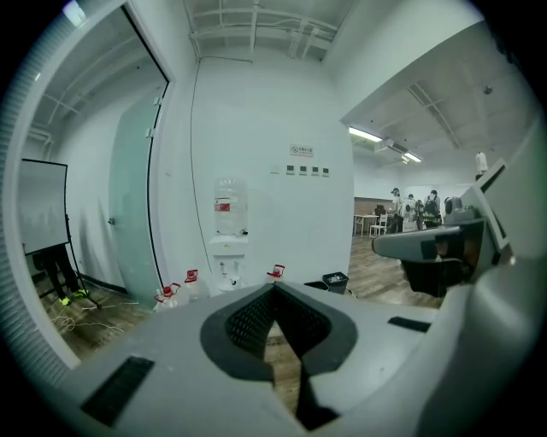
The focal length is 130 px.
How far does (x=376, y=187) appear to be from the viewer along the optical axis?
153.22 inches

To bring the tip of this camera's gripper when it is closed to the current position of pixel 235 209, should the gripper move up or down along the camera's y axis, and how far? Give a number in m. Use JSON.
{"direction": "up", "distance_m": 0.120}

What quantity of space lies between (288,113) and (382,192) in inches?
189.76

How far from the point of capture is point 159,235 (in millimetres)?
838

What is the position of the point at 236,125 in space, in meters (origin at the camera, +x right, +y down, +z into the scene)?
(-0.369, -0.909, 1.062)

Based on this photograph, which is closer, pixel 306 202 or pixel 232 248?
pixel 232 248

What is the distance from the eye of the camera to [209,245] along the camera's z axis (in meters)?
0.881

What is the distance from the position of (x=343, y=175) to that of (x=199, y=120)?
64.35 inches

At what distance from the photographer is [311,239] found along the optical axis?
1333mm

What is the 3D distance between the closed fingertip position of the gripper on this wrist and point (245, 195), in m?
0.956

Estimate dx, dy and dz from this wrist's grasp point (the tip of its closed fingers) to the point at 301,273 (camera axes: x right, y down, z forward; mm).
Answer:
(288, 558, 1238)

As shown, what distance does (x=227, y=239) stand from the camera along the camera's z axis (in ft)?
3.061

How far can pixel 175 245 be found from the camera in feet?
3.389

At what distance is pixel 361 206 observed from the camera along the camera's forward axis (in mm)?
3821

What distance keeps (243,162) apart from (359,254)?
2.776 m

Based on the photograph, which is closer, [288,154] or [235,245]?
[235,245]

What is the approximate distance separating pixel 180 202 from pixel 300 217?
115.5 cm

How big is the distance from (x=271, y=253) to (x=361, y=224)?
387.2 cm

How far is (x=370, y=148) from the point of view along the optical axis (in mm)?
3496

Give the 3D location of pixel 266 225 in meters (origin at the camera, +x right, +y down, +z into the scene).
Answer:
(-0.079, 0.069, 1.220)

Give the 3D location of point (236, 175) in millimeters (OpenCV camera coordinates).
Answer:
(-348, -395, 1118)

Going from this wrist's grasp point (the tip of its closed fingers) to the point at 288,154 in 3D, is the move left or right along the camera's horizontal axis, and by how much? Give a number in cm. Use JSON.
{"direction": "right", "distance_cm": 13.0}

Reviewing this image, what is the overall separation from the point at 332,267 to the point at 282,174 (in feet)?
4.018

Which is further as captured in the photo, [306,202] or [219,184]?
[306,202]

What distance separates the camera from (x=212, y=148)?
1044 mm
